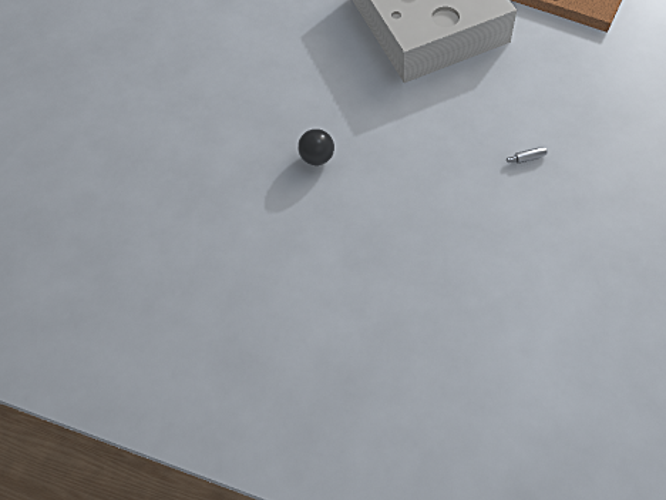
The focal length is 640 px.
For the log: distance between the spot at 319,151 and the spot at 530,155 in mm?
221
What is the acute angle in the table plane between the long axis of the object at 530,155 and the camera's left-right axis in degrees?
13
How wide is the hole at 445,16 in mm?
32
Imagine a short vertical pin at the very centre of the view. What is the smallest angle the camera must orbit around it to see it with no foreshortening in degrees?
63
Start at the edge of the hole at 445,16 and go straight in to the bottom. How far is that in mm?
6
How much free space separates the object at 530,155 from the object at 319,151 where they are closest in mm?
182
